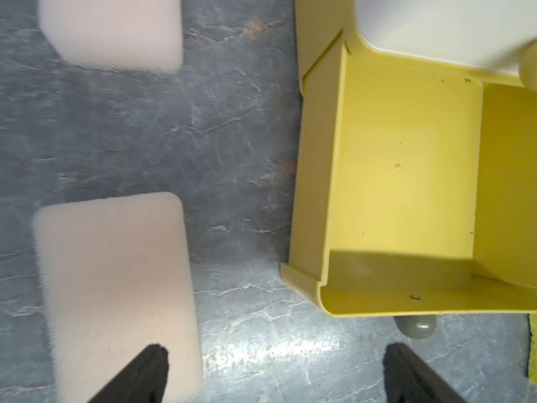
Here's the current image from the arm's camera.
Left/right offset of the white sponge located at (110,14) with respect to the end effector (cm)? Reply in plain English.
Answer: Something like 10.1 cm left.
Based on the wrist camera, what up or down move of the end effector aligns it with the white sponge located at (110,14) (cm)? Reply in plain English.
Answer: 11.3 cm up in the tool frame.
